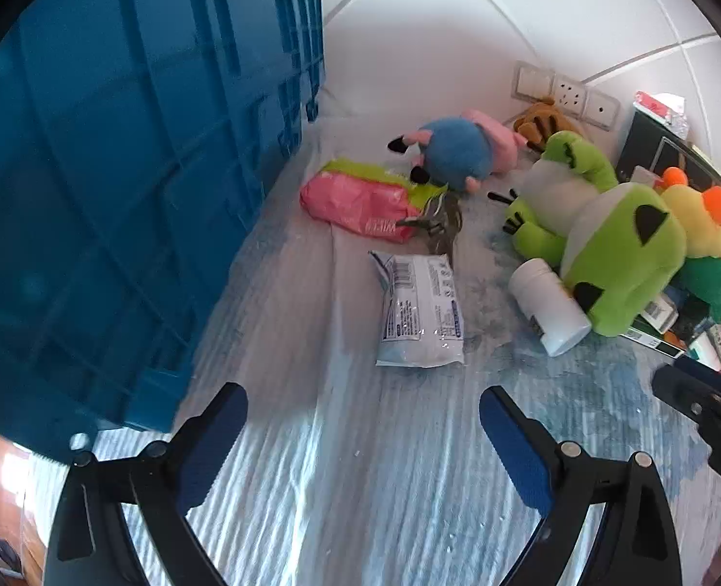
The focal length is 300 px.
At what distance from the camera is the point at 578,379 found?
192 millimetres

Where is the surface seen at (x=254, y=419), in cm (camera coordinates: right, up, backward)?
(-7.7, -9.1, -19.0)

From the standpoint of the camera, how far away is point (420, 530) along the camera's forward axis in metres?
0.139

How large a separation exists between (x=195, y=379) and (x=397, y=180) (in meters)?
0.271

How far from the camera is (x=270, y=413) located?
0.634 ft

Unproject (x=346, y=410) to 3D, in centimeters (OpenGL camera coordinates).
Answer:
(-1.0, -8.1, -19.4)

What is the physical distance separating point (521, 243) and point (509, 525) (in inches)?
9.47

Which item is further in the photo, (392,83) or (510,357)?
(392,83)

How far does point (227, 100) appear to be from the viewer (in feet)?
0.459

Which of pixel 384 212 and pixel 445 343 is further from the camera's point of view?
pixel 384 212

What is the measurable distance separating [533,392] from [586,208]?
15.6 centimetres

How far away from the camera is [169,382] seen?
169 millimetres

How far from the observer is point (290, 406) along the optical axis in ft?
0.645

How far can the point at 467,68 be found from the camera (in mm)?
432

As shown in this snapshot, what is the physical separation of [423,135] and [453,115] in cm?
29.8

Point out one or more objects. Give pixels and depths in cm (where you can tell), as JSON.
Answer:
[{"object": "white packet", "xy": [418, 309], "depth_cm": 21.5}, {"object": "pink packet", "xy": [356, 206], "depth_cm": 29.1}, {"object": "blue crate", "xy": [119, 192]}, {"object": "blue plush toy", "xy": [453, 151], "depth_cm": 30.6}]

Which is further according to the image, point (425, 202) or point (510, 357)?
point (425, 202)

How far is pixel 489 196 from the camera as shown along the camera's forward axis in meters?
0.326
